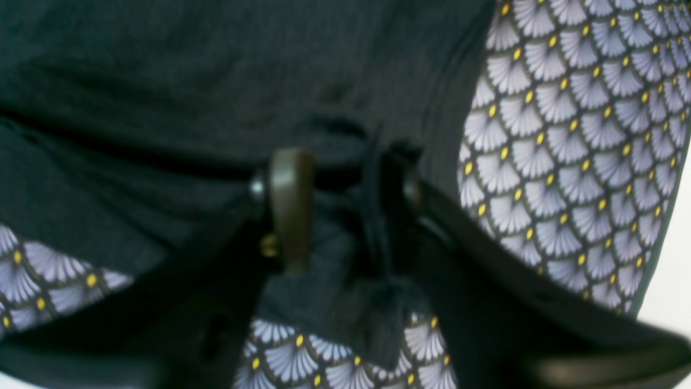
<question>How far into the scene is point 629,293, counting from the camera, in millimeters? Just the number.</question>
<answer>215</answer>
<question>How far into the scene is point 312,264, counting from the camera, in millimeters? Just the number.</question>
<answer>155</answer>
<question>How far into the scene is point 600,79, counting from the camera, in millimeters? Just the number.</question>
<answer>196</answer>
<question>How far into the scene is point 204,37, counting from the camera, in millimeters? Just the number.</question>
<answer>140</answer>
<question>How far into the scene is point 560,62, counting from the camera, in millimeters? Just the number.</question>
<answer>189</answer>
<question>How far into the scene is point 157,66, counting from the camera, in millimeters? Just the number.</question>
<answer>138</answer>
